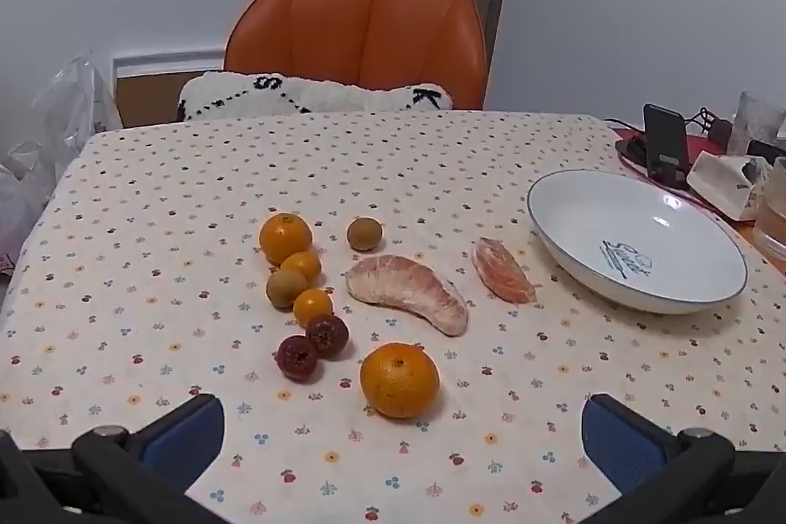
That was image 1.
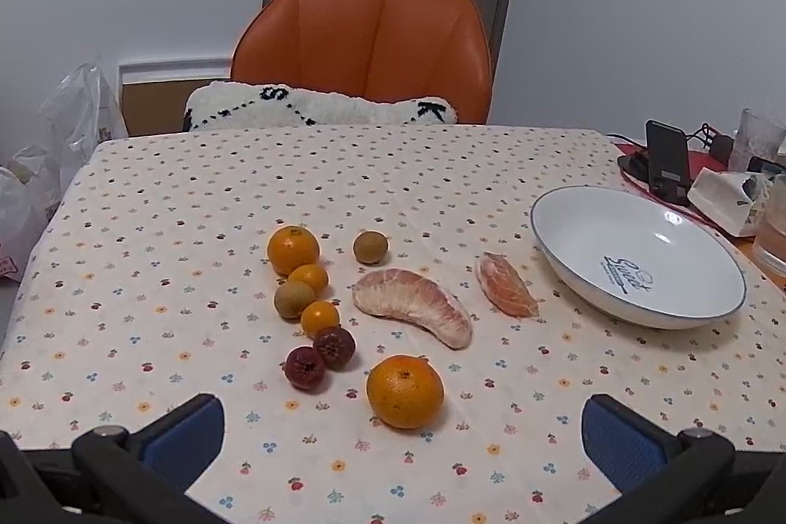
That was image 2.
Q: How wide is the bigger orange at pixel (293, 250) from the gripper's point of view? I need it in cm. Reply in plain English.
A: The bigger orange at pixel (293, 250) is approximately 3.9 cm in width.
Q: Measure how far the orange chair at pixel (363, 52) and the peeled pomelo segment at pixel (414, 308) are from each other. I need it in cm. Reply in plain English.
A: A straight line from the orange chair at pixel (363, 52) to the peeled pomelo segment at pixel (414, 308) would be 73.6 cm long.
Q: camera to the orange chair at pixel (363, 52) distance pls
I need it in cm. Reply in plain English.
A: The estimated depth of the orange chair at pixel (363, 52) from the camera is 96.4 cm.
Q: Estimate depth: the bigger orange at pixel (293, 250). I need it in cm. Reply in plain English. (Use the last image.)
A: Measured from the camera, the bigger orange at pixel (293, 250) is 39.1 cm away.
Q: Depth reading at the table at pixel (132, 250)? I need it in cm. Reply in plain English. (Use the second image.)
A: The depth at the table at pixel (132, 250) is 40.6 cm.
